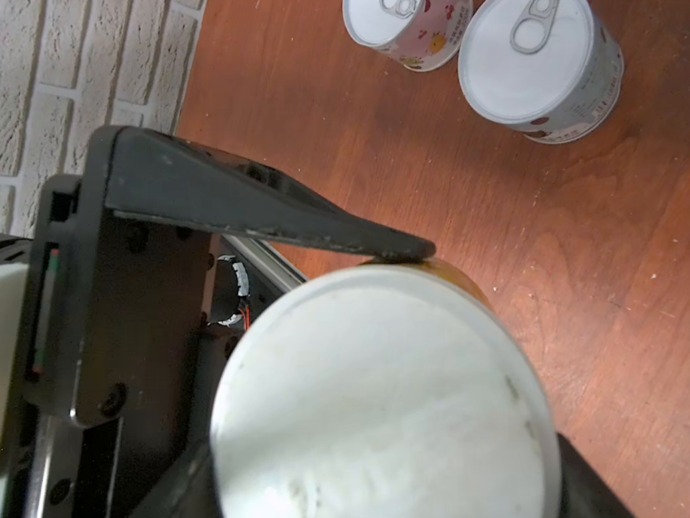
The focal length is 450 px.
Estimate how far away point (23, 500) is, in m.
0.115
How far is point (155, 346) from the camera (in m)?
0.133
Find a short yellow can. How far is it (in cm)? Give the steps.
Location: (387, 436)
Endpoints: (210, 437), (556, 437)
Size in pixels = 556 - 210 = 346 px
True size ≈ 6.4 cm
Depth = focal length * true size / size in pixels = 450 * 6.4 / 346 = 8.3 cm
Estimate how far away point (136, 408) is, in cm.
12.7
